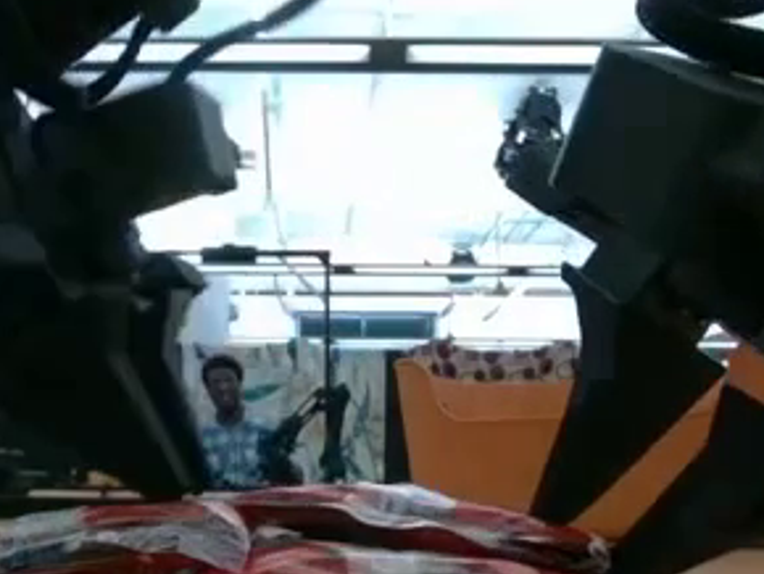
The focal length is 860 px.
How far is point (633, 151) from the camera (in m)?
0.169
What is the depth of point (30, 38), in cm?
30.8
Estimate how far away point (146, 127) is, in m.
0.276
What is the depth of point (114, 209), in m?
0.308
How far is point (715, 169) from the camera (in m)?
0.154
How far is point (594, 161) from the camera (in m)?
0.179
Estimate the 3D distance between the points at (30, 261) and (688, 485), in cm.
17.8
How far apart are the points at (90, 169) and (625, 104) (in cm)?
17.1
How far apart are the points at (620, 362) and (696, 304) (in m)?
0.025
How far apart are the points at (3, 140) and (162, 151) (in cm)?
5.9
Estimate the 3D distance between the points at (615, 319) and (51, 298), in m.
0.163
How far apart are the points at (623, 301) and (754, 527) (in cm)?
6.8
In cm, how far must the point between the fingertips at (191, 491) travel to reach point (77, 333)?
7.1
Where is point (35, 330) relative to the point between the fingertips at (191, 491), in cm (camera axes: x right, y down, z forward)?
-4.2, -5.4, -4.5
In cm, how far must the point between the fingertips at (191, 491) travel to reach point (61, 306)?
8.4
